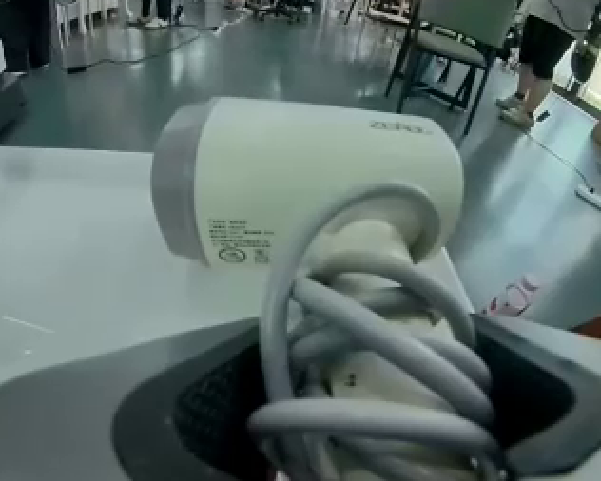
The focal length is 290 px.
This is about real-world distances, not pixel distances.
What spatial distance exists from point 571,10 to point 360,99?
1.46m

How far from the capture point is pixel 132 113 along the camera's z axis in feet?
3.94

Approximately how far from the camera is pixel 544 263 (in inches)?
30.20

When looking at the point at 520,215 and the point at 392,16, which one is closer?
the point at 520,215

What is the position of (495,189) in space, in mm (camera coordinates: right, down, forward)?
(827, -195, 1027)

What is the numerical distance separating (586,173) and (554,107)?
1.77m

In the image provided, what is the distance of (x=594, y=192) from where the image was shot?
3.321 ft

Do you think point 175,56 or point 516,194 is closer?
point 516,194

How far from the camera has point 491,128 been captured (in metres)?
1.48

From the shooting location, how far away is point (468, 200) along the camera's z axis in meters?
0.96

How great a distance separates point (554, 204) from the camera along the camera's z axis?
98.4 cm

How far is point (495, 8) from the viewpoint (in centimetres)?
77.3

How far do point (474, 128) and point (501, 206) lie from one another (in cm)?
77.9

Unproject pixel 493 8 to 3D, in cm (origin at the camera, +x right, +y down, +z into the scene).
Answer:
(78.5, -98.3, 77.5)

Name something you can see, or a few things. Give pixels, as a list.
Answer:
- cream barrel [312, 181]

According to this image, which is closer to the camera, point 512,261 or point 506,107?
point 512,261

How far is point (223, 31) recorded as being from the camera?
236.3cm

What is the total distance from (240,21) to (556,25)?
10.410ft
